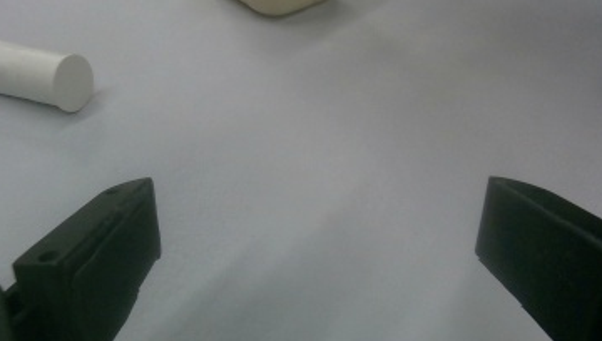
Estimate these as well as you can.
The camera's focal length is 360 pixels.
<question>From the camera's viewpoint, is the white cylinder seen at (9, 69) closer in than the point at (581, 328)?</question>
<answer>No.</answer>
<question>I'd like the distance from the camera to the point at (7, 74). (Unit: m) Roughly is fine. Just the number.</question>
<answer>0.15</answer>
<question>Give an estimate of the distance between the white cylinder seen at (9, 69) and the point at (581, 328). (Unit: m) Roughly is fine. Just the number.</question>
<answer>0.21</answer>
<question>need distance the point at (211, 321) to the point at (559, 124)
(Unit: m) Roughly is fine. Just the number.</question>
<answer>0.21</answer>
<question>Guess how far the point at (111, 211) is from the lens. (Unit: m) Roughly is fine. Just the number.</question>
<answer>0.07</answer>
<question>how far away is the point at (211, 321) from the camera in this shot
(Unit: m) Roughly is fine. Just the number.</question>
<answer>0.12</answer>
